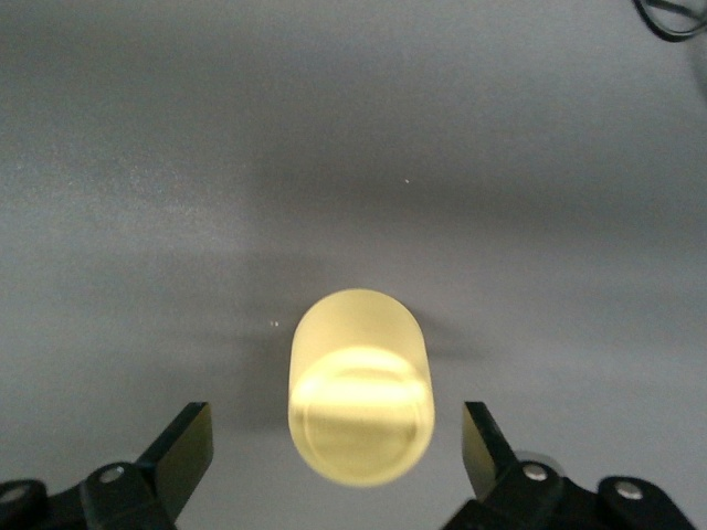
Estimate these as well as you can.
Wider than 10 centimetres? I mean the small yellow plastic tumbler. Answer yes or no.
no
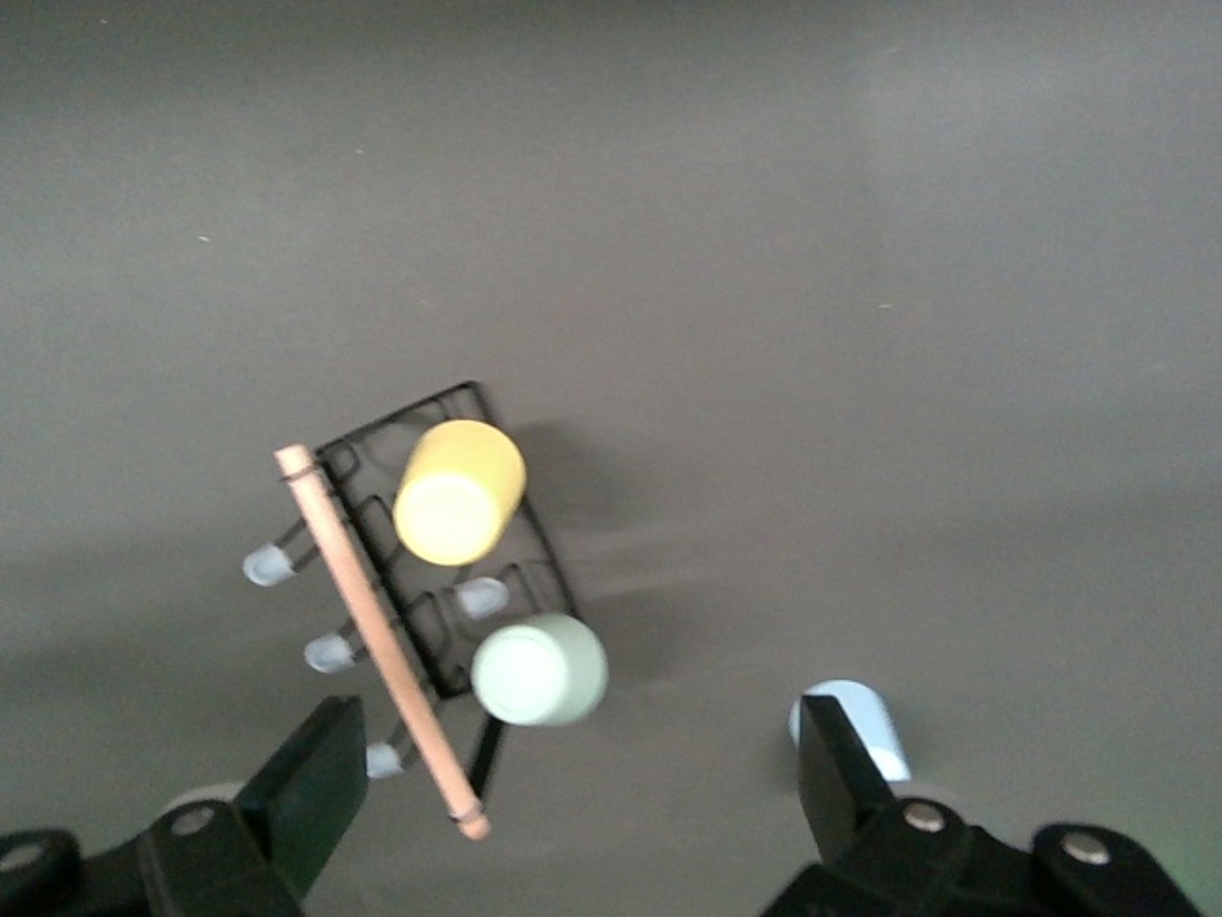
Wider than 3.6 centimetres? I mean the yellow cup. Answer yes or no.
yes
